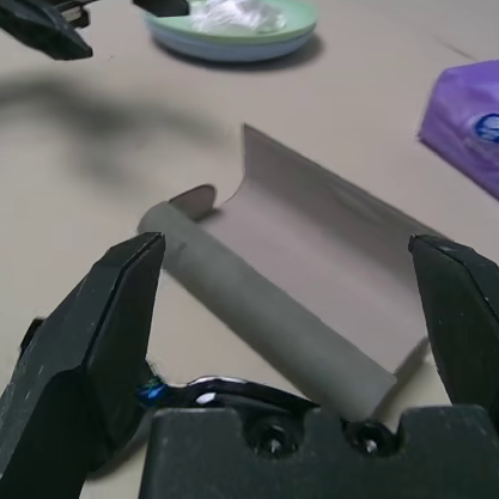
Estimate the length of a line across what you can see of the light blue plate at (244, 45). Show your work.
Actual size ≈ 14.4 cm
Edges: (160, 42), (298, 48)
Size in the image = √((298 − 160)² + (48 − 42)²) = 138 px
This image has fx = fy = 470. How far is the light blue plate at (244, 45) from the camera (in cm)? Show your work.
Depth = focal length × actual size ÷ size in the image = 470 × 14.4 ÷ 138 = 49.0 cm
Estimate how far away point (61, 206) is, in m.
0.294
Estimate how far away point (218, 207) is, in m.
0.303
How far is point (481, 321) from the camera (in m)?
0.088
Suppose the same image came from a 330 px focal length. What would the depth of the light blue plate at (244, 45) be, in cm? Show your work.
Depth = focal length × actual size ÷ size in the image = 330 × 14.4 ÷ 138 = 34.4 cm
